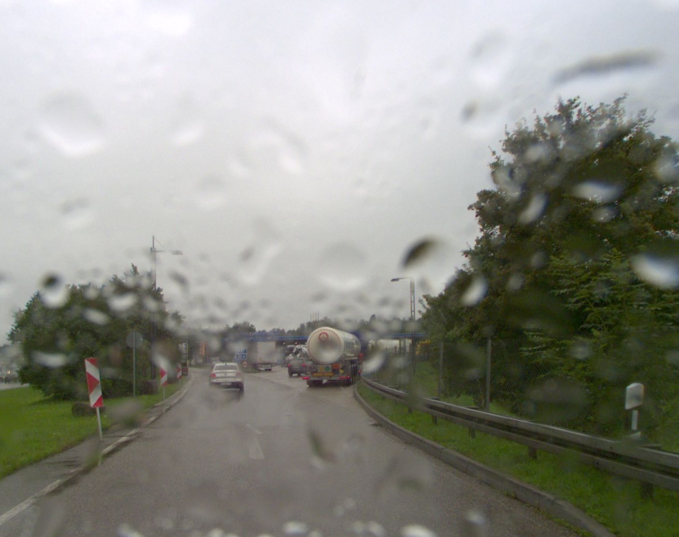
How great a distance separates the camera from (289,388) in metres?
27.5

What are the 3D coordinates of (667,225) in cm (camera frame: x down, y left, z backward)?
(-88, -810, -1494)

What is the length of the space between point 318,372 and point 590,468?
2199cm

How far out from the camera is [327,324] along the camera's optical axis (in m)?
28.4

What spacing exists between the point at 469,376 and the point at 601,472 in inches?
1015

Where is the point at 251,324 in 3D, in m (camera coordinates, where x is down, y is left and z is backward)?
(7.63, 12.22, -69.75)

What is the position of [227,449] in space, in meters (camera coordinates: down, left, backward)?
(3.08, 1.94, -8.40)

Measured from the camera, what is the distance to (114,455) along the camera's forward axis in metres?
7.78

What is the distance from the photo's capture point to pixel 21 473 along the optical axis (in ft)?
21.5

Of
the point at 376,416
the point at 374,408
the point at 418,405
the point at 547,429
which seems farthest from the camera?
the point at 374,408

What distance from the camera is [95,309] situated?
21.8m

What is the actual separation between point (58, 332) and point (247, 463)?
1660cm

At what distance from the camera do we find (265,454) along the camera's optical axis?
8091 millimetres

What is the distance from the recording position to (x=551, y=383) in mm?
6865

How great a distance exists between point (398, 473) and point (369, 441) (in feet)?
9.66

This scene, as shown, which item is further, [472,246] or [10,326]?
[10,326]

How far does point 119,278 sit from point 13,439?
42.8 m

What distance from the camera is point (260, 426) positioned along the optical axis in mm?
11678

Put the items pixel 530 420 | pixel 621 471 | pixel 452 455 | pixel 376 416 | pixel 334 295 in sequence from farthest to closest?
1. pixel 334 295
2. pixel 376 416
3. pixel 452 455
4. pixel 530 420
5. pixel 621 471

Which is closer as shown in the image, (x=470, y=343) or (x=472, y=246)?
(x=470, y=343)

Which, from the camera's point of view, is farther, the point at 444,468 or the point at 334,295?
the point at 334,295

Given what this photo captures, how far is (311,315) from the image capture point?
28.5 m

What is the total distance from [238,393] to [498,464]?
1879cm
